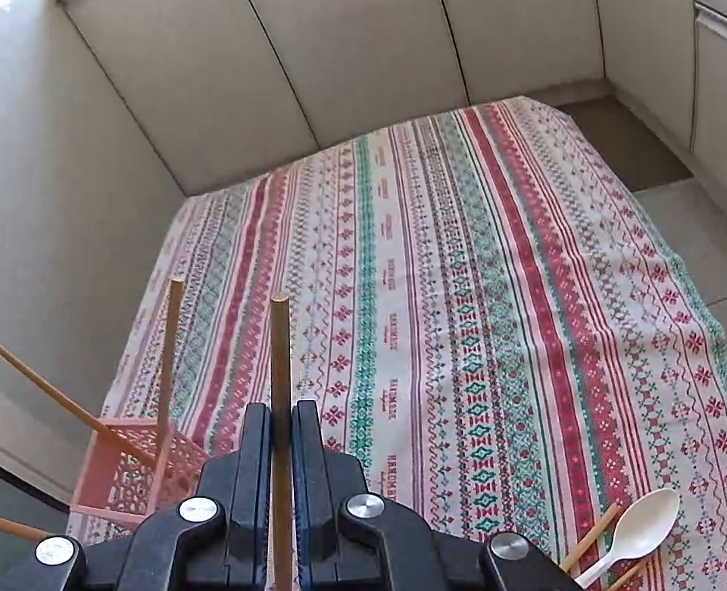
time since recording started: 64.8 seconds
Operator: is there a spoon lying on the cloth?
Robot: yes, there's a spoon on the cloth.
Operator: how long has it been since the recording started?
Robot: it's been 64.8 seconds since the recording started.
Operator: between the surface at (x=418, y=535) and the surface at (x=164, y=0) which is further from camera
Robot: the surface at (x=164, y=0)
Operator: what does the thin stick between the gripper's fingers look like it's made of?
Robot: wood or bamboo
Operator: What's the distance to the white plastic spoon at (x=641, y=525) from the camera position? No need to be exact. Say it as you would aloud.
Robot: two hundred forty millimetres
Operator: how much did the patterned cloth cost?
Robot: i can't tell what the cloth cost from a photo.
